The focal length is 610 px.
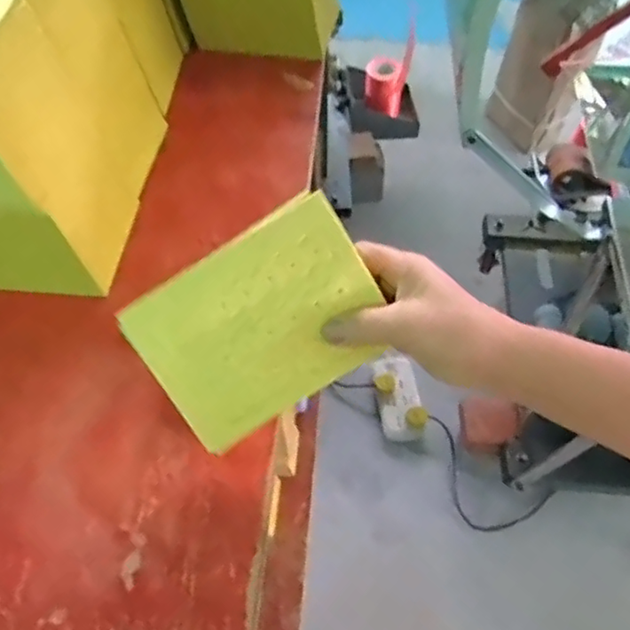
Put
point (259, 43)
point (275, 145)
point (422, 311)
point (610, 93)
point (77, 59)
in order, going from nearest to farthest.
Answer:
point (422, 311) → point (77, 59) → point (275, 145) → point (259, 43) → point (610, 93)

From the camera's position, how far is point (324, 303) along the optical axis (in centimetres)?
40.8

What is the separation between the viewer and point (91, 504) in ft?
1.491

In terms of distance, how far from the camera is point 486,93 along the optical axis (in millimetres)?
2156

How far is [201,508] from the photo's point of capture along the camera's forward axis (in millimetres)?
452

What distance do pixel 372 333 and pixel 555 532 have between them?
3.461 feet

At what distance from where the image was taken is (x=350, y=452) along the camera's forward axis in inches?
53.70

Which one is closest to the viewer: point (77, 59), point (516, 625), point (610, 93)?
point (77, 59)

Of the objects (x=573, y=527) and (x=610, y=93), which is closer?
(x=610, y=93)

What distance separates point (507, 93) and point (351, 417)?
3.486 ft

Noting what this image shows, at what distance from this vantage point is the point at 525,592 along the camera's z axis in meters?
1.226

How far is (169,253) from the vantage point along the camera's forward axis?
0.583m

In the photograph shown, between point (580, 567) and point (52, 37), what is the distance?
1.260m

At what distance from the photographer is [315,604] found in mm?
1230

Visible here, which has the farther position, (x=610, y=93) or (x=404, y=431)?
(x=404, y=431)

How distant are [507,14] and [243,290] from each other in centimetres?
208.0

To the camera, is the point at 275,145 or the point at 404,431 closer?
the point at 275,145

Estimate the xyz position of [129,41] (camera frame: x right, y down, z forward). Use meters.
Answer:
(-0.185, -0.274, 0.614)

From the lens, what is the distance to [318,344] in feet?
1.364

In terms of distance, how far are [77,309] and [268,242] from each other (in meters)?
0.239

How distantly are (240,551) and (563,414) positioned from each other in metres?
0.240

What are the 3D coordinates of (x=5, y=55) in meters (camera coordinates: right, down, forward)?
(-0.216, -0.182, 0.429)

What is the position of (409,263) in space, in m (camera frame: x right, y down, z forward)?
(0.063, -0.034, 0.408)
